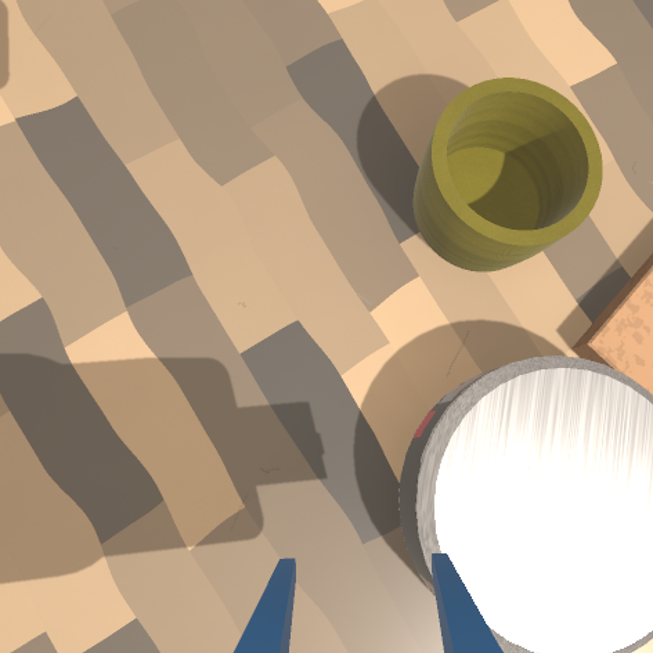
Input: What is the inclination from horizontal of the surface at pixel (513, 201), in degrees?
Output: 0
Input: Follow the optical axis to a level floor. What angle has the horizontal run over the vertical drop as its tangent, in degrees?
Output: 11
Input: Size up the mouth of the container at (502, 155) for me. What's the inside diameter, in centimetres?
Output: 4.3
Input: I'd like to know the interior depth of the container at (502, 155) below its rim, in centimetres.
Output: 3.3
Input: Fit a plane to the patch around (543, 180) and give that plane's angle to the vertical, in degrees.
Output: 6
